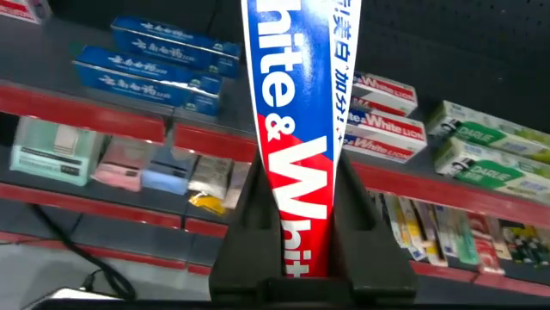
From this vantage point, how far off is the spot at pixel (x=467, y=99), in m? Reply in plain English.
In this image, the depth of the spot at pixel (x=467, y=99) is roughly 0.64 metres.

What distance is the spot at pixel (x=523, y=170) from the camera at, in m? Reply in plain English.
Seen from the camera, the spot at pixel (x=523, y=170) lies at a depth of 0.41 metres.

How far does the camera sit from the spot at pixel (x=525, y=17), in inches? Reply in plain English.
The spot at pixel (x=525, y=17) has a depth from the camera of 20 inches.

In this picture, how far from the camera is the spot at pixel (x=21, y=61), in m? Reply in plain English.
Along the camera's viewing axis, the spot at pixel (x=21, y=61) is 0.40 metres out.

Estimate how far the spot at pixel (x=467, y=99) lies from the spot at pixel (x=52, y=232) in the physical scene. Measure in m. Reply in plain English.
A string stretched from the spot at pixel (x=52, y=232) to the spot at pixel (x=467, y=99) would measure 1.31 metres.

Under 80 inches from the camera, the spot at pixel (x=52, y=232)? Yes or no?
yes

